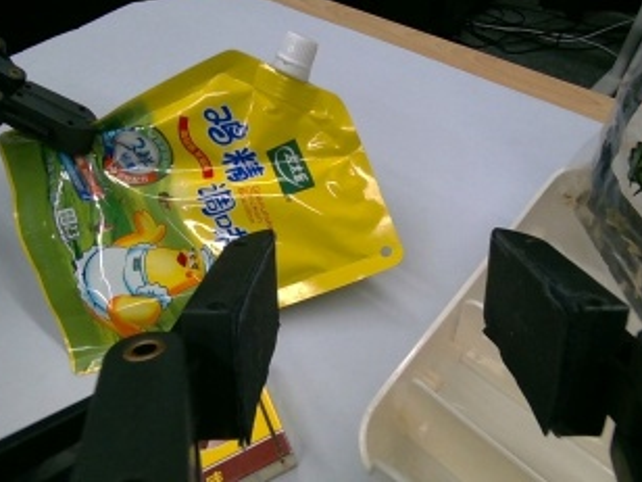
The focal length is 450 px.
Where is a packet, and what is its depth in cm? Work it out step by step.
Location: (228, 157)
Edge pixels: (31, 261), (360, 141)
Apparent size = √((360 − 31)² + (261 − 141)²) = 350 px
True size ≈ 20.2 cm
Distance = focal length × true size / apparent size = 450 × 20.2 / 350 = 26.0 cm
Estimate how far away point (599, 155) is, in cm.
24.2
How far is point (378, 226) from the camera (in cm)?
26.5
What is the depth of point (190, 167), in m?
0.263
